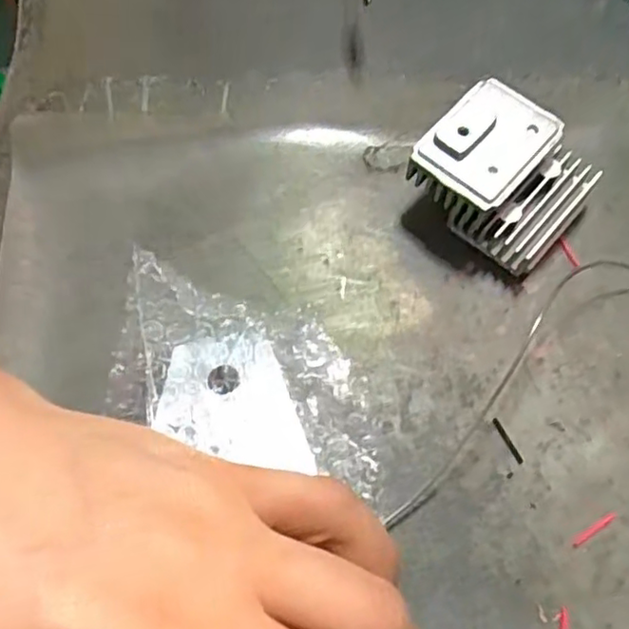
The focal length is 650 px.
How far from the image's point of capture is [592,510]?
18.9cm

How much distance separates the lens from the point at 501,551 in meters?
0.184

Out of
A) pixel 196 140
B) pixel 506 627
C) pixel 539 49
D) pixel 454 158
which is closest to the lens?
pixel 506 627

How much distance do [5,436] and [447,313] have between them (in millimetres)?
134

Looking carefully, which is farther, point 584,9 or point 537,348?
point 584,9

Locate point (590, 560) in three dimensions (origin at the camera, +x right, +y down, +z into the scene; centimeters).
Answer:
(7.8, 6.9, 18.3)

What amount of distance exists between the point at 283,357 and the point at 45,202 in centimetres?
10.8

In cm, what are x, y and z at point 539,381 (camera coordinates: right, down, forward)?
(7.1, 2.1, 20.5)

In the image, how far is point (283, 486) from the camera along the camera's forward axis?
155 mm

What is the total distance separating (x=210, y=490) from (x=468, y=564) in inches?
3.20

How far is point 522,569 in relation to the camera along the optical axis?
18.2 cm

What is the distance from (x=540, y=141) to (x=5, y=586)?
0.191 meters

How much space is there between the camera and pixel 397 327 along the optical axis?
21.1 cm

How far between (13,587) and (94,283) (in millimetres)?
116

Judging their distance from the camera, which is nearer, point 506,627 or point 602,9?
point 506,627

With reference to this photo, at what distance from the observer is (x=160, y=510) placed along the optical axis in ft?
0.458

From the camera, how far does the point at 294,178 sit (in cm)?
22.8

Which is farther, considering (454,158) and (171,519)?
(454,158)

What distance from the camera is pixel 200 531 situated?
140mm

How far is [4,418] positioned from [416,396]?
0.115m

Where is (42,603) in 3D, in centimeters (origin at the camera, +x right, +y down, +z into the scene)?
(-5.1, 5.4, 12.1)

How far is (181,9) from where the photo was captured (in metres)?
0.283

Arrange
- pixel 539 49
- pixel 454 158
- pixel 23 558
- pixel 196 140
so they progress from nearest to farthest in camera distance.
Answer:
pixel 23 558
pixel 454 158
pixel 196 140
pixel 539 49
